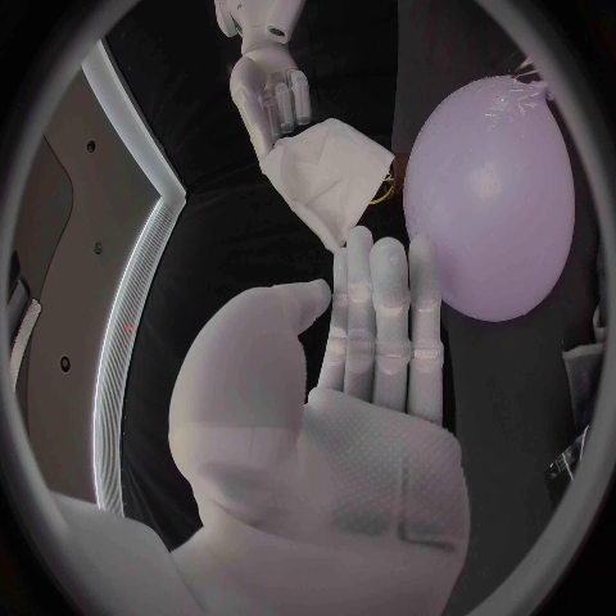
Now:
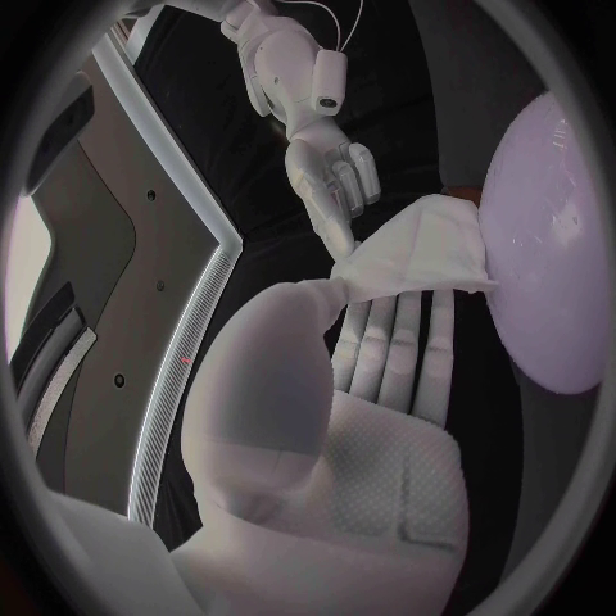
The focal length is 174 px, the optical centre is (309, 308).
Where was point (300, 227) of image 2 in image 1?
[247, 180]
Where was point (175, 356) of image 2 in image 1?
[117, 324]
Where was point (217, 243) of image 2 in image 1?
[158, 195]
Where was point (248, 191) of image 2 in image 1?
[194, 140]
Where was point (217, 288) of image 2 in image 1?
[158, 245]
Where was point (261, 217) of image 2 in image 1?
[206, 168]
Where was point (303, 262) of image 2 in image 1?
[248, 215]
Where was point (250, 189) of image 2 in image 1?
[197, 137]
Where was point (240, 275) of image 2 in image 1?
[183, 230]
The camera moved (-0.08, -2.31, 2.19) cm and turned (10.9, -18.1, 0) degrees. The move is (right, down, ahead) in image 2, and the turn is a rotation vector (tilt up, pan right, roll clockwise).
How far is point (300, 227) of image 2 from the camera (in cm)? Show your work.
Match in image 1: (247, 180)
Lens distortion: too large to triangulate
Depth by eye ≈ 124.3 cm
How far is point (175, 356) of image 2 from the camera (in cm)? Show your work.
Match in image 1: (117, 324)
Lens distortion: too large to triangulate
Depth by eye ≈ 111.8 cm
